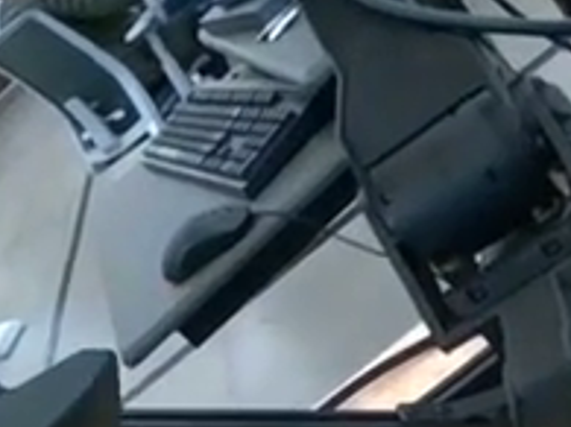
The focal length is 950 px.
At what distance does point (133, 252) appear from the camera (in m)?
1.16

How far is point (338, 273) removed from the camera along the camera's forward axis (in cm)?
254.2

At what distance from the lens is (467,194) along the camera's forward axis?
324 millimetres

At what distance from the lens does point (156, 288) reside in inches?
40.11

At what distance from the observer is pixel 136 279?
3.548ft

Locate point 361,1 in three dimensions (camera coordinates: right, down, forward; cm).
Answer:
(2.8, -7.8, 35.1)

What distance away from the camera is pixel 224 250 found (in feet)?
3.20

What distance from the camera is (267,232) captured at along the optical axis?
96.2 centimetres

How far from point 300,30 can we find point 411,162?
83.0 centimetres

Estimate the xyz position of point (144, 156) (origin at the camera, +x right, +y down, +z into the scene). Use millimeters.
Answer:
(-206, -83, 1400)

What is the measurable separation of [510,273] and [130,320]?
0.73 metres

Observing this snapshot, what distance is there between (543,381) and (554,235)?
0.06m

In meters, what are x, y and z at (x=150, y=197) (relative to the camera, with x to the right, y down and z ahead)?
(-0.178, -0.021, 1.261)

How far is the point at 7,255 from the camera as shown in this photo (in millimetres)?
4176

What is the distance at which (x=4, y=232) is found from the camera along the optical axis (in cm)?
430.5

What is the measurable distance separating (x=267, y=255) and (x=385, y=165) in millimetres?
633
